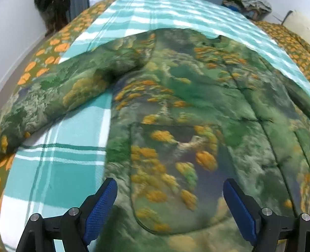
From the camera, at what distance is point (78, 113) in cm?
24.3

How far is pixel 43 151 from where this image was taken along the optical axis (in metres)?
0.194

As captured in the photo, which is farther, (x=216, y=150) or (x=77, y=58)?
(x=77, y=58)

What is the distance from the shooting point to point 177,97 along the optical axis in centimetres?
26.0

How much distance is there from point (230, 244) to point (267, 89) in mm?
372

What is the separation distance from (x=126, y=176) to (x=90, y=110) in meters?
0.146

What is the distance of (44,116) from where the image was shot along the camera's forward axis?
0.204 metres

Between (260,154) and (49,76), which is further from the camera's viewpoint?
(49,76)

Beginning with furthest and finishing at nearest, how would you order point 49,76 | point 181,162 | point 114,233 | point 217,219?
point 49,76 → point 181,162 → point 217,219 → point 114,233

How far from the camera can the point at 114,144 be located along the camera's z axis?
0.192m

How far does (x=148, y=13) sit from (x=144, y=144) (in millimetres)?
703

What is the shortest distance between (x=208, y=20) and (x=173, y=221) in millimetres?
919

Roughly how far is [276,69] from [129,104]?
533mm

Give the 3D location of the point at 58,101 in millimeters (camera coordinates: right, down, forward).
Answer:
(-162, -44, 214)

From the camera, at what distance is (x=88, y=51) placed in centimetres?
31.7

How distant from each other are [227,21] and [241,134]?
3.290 feet

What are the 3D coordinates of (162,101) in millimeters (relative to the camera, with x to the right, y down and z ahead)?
(12, -41, 248)

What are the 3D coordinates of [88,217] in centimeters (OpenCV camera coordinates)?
(-3.8, 4.8, 6.6)

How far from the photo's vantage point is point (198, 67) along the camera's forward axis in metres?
0.329

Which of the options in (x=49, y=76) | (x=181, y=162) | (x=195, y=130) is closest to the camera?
(x=181, y=162)

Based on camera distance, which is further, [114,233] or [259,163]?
[259,163]

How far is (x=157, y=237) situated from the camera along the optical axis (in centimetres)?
12.1

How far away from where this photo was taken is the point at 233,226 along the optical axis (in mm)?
133
